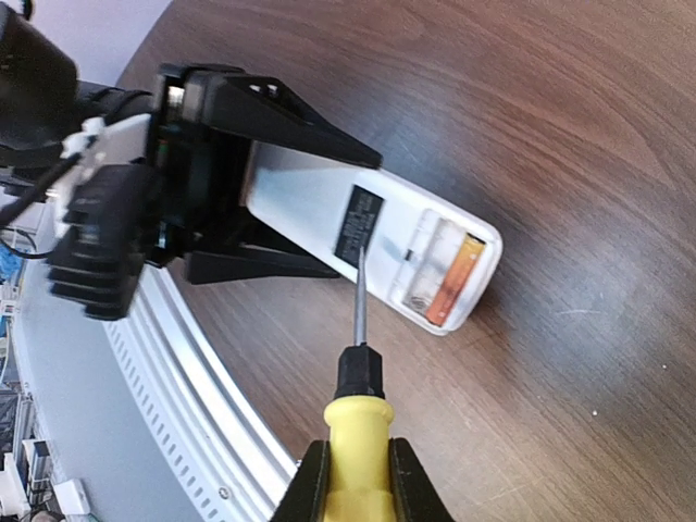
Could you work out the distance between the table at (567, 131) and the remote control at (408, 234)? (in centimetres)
11.0
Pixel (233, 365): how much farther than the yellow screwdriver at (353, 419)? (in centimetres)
16.2
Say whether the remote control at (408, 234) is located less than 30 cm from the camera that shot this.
Yes
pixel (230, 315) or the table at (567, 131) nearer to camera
table at (567, 131)
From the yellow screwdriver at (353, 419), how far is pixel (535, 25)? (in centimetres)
23.8
